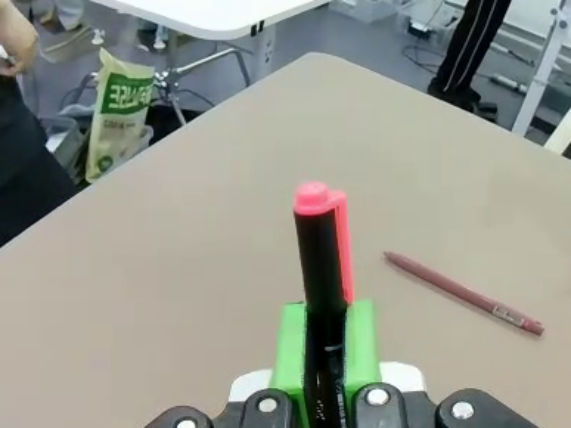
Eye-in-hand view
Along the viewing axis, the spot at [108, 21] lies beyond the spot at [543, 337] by 2437 mm.
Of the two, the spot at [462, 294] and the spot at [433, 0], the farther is the spot at [433, 0].
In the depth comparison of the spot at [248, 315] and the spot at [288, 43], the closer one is the spot at [248, 315].
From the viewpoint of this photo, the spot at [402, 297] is 396 mm away.
